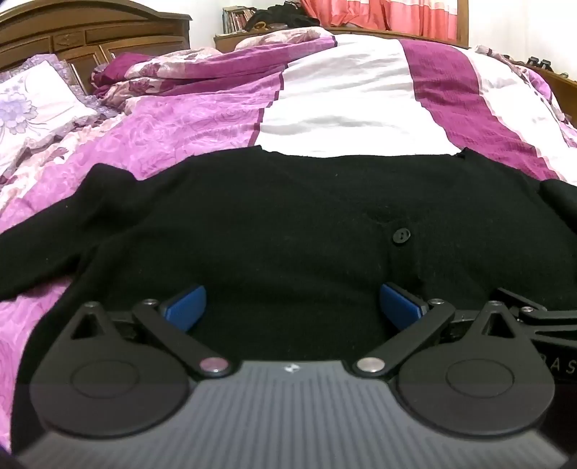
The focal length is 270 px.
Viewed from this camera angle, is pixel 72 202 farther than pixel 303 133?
No

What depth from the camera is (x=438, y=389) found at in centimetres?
4.7

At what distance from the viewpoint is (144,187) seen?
0.24 m

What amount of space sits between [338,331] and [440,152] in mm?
289

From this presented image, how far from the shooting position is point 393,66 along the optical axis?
1.618 ft

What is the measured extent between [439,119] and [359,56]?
259 millimetres

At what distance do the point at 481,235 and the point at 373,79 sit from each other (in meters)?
0.47

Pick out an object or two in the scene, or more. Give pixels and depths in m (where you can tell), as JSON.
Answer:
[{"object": "floral pillow", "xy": [32, 108]}, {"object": "small black cardigan", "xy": [281, 216], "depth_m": 0.202}, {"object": "bedspread", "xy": [343, 101], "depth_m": 0.470}, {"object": "wooden headboard", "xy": [86, 32]}, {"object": "rumpled quilt", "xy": [173, 72], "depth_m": 0.664}, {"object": "black button", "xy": [400, 236], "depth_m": 0.173}]

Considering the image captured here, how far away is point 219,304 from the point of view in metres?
0.14

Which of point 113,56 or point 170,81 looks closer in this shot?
point 170,81

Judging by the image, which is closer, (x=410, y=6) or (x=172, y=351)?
(x=172, y=351)

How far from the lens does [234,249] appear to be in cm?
17.4

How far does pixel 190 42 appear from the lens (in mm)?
1619

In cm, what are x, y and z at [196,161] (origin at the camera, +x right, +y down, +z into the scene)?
(-10.7, -6.9, 28.1)

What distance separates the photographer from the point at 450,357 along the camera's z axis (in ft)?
0.18

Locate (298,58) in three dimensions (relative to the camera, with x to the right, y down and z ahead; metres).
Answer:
(0.015, -0.430, 0.607)

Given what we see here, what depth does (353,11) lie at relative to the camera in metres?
1.91

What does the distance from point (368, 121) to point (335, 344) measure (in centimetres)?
33.7
